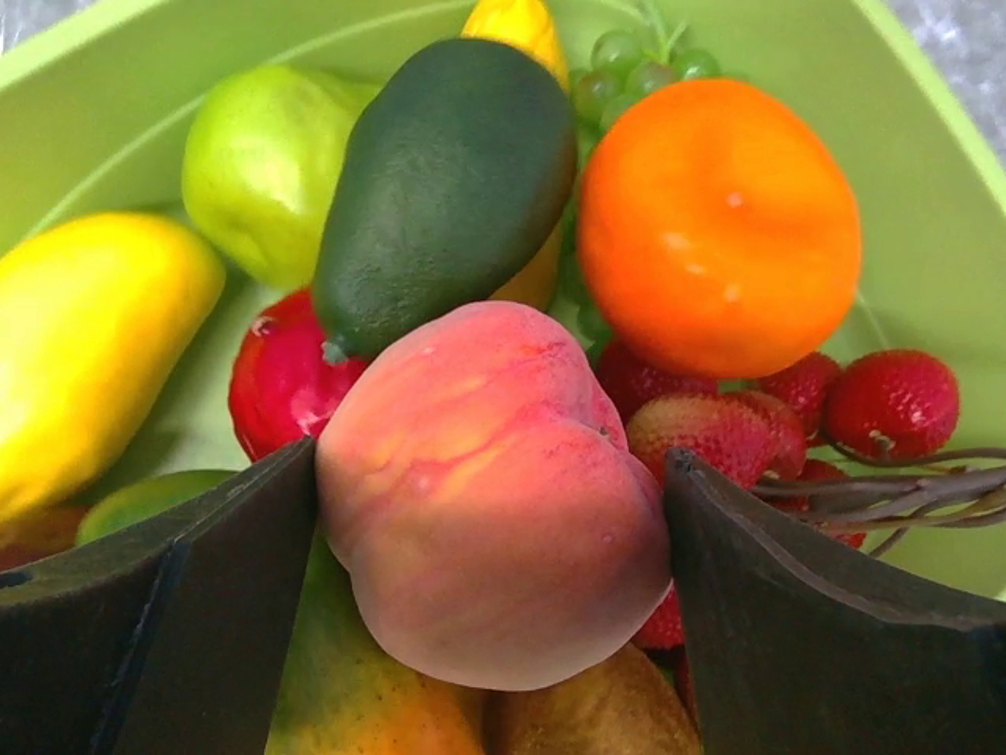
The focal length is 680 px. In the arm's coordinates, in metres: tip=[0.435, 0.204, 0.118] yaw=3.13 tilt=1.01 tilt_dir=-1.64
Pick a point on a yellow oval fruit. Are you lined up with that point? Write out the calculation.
Yellow oval fruit: pixel (27, 370)
Where the gripper would land if it went straight down: (490, 459)
Gap right in the image ≈ -0.127 m
Gap up in the image ≈ 0.026 m
Image right, in the arm's axes = (cos(yaw), sin(yaw)) = (cos(3.13), sin(3.13)) = (-1.000, 0.012)
Image up, in the arm's axes = (-sin(yaw), cos(yaw)) = (-0.012, -1.000)
Move = gap right × image right + gap up × image up = -0.127 × (-1.000, 0.012) + 0.026 × (-0.012, -1.000) = (0.127, -0.028) m
Goal = tip + move = (0.435, 0.204) + (0.127, -0.028) = (0.562, 0.176) m
Length of the move = √(0.127² + (-0.028)²) = 0.130 m
Lined up (within 0.02 m)? 0.130 ≥ 0.02, so no
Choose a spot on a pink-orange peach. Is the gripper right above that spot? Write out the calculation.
Pink-orange peach: pixel (491, 496)
Where the gripper would land if it went straight down: (490, 459)
Gap right in the image ≈ -0.002 m
Gap up in the image ≈ -0.007 m
Image right, in the arm's axes = (cos(yaw), sin(yaw)) = (cos(3.13), sin(3.13)) = (-1.000, 0.012)
Image up, in the arm's axes = (-sin(yaw), cos(yaw)) = (-0.012, -1.000)
Move = gap right × image right + gap up × image up = -0.002 × (-1.000, 0.012) + (-0.007) × (-0.012, -1.000) = (0.002, 0.007) m
Goal = tip + move = (0.435, 0.204) + (0.002, 0.007) = (0.437, 0.211) m
Length of the move = √(0.002² + 0.007²) = 0.007 m
Lined up (within 0.02 m)? 0.007 < 0.02, so yes
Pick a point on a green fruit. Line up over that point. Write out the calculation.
Green fruit: pixel (250, 158)
Where the gripper would land if it went straight down: (490, 459)
Gap right in the image ≈ -0.068 m
Gap up in the image ≈ 0.087 m
Image right, in the arm's axes = (cos(yaw), sin(yaw)) = (cos(3.13), sin(3.13)) = (-1.000, 0.012)
Image up, in the arm's axes = (-sin(yaw), cos(yaw)) = (-0.012, -1.000)
Move = gap right × image right + gap up × image up = -0.068 × (-1.000, 0.012) + 0.087 × (-0.012, -1.000) = (0.067, -0.088) m
Goal = tip + move = (0.435, 0.204) + (0.067, -0.088) = (0.502, 0.116) m
Length of the move = √(0.067² + (-0.088)²) = 0.111 m
Lined up before moving (within 0.02 m)? 0.111 ≥ 0.02, so no
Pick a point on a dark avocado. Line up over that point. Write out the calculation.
Dark avocado: pixel (444, 181)
Where the gripper would land if it went straight down: (490, 459)
Gap right in the image ≈ -0.011 m
Gap up in the image ≈ 0.065 m
Image right, in the arm's axes = (cos(yaw), sin(yaw)) = (cos(3.13), sin(3.13)) = (-1.000, 0.012)
Image up, in the arm's axes = (-sin(yaw), cos(yaw)) = (-0.012, -1.000)
Move = gap right × image right + gap up × image up = -0.011 × (-1.000, 0.012) + 0.065 × (-0.012, -1.000) = (0.010, -0.065) m
Goal = tip + move = (0.435, 0.204) + (0.010, -0.065) = (0.445, 0.139) m
Length of the move = √(0.010² + (-0.065)²) = 0.066 m
Lined up before moving (within 0.02 m)? 0.066 ≥ 0.02, so no
